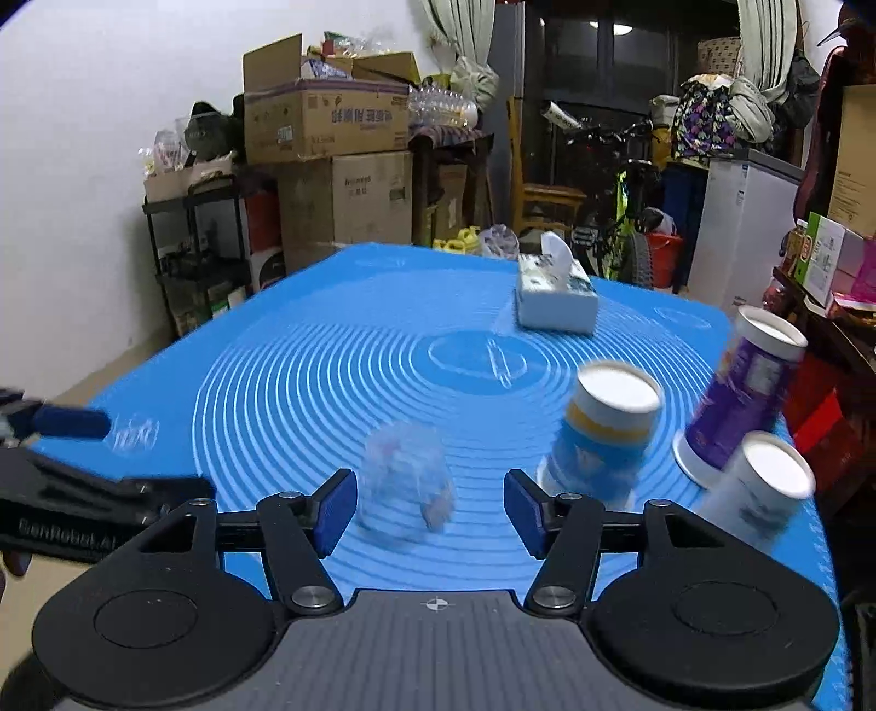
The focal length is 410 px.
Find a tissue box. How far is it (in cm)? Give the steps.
Location: (556, 301)
Edges: (516, 278), (592, 286)
Span in the image = √((592 - 516)² + (286 - 278)²) = 76 px
Physical span ≈ 9.0 cm
Distance = focal length · physical span / span in the image = 410 · 9.0 / 76 = 48.6 cm
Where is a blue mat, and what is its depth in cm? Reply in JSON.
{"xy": [329, 372], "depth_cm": 38.0}
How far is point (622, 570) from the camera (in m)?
0.205
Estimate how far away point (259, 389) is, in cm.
35.3
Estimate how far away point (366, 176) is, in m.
1.102
